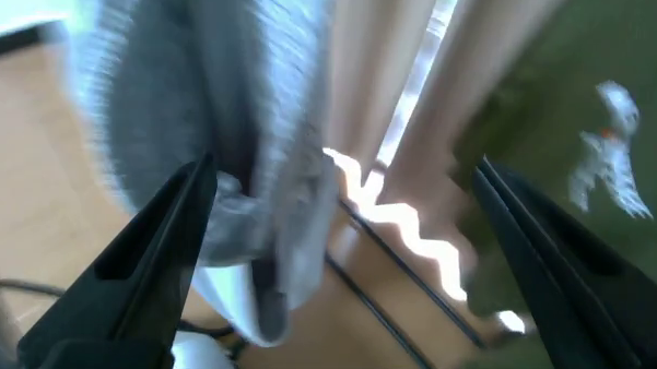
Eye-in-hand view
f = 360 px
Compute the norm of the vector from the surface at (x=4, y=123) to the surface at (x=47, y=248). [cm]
roughly 58.9 centimeters
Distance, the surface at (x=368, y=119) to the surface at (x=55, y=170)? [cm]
108.4 centimeters or so.
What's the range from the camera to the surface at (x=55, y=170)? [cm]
The surface at (x=55, y=170) sits about 118.3 centimeters away.
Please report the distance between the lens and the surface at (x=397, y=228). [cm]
The depth is 120.5 centimeters.
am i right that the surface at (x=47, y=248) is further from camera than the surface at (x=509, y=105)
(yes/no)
yes
